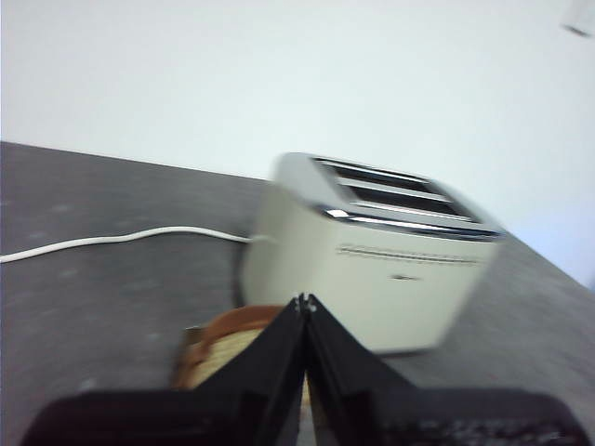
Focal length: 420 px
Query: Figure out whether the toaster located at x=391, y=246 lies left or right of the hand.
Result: Right.
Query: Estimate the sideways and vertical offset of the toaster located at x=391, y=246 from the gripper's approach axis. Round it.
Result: 8cm right and 8cm down.
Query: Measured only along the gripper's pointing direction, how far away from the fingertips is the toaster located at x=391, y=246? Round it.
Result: Around 24cm.
